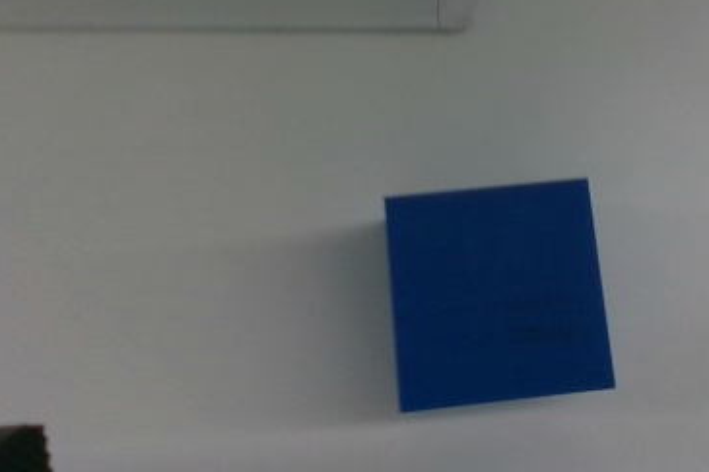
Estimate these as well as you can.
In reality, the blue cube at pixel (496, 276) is 4.6 cm wide.
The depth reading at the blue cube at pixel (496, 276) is 19.7 cm.
